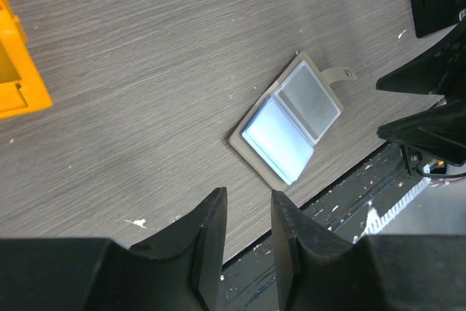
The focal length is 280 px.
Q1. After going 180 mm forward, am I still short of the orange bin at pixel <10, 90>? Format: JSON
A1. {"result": false}

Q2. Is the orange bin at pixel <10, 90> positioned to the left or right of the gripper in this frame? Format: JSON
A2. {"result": "left"}

